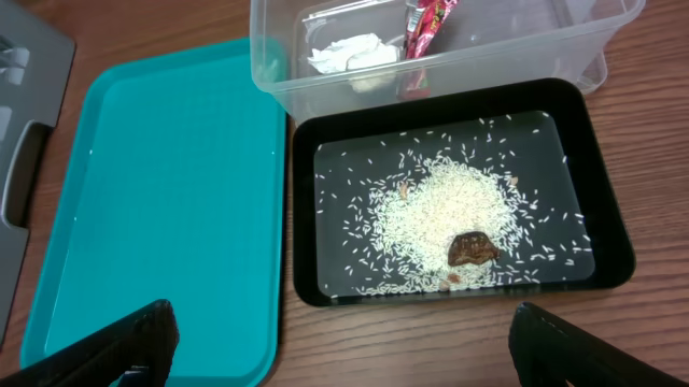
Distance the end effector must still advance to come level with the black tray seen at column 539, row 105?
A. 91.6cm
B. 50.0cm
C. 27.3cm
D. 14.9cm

C

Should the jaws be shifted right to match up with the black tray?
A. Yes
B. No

A

